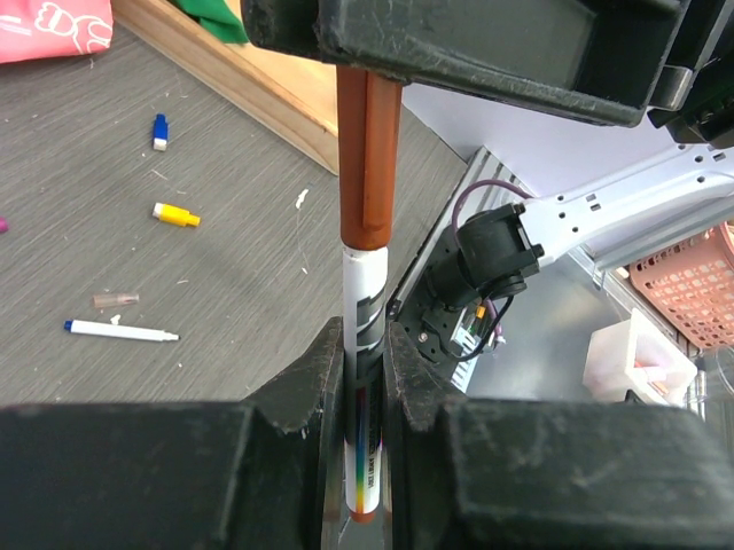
point (x=609, y=54)/point (x=649, y=312) closer to camera	Point (x=609, y=54)
point (x=40, y=188)/point (x=360, y=444) closer to camera	Point (x=360, y=444)
camera range to point (x=9, y=400)	31.2 cm
point (x=126, y=375) camera range	35.6 cm
point (x=30, y=274) distance to camera	34.9 cm
range point (x=30, y=274) to point (x=360, y=444)	35.0 cm
direct distance point (x=609, y=54)–point (x=40, y=188)	43.4 cm
